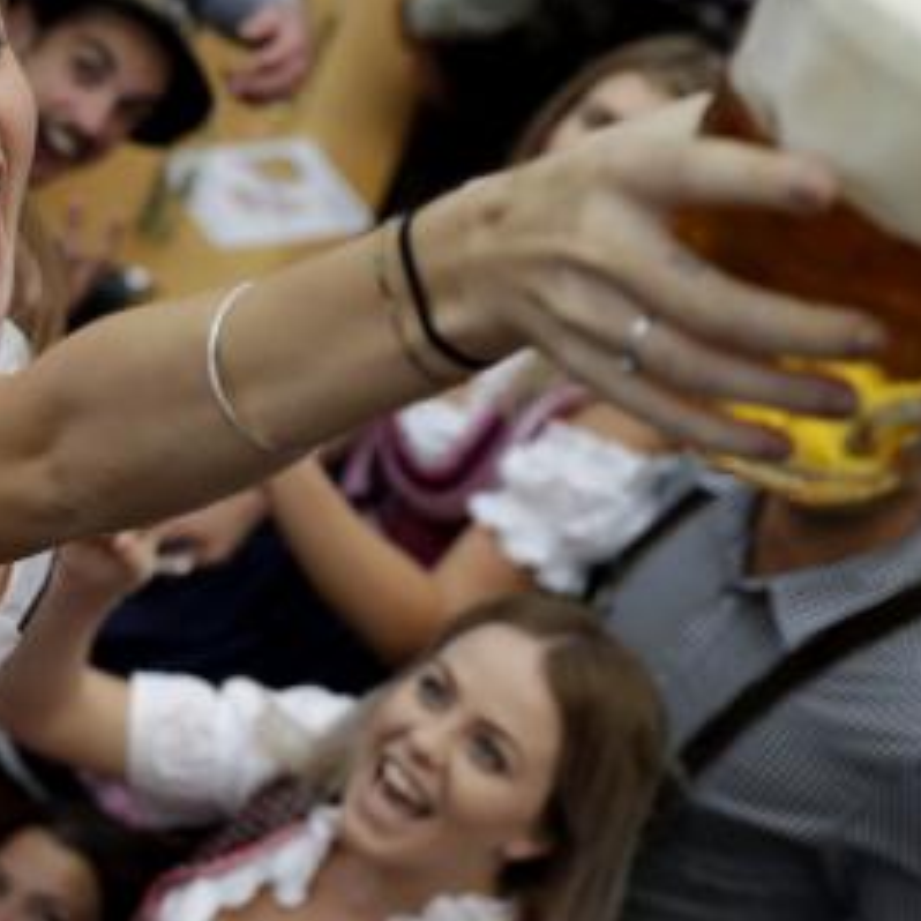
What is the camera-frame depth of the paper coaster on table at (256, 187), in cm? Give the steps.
Edges: (181, 209), (356, 191)
True size parallel to the image plane ~ 27.3 cm
Size in the image = sqrt((356 - 181)**2 + (209 - 191)**2) = 176 px
Focal length ~ 2100 px
Distance from the camera = focal length * true size / size in the image = 2100 * 27.3 / 176 = 325.7 cm
